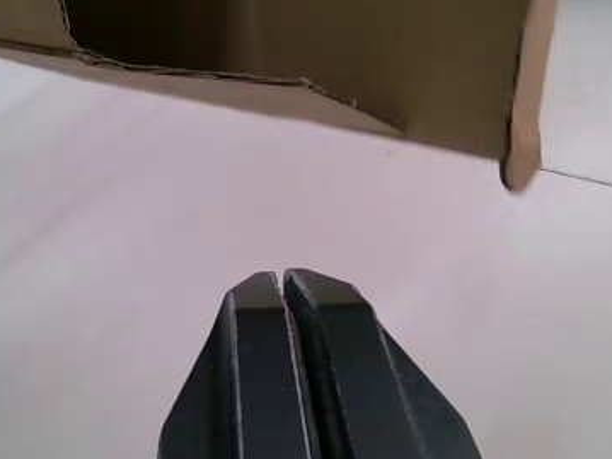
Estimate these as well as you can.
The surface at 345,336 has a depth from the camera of 7.3 centimetres.
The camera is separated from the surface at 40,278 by 29.5 centimetres.
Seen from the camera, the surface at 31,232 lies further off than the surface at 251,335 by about 25.7 centimetres.
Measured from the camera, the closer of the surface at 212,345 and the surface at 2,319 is the surface at 212,345.
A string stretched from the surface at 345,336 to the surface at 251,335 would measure 1.0 centimetres.
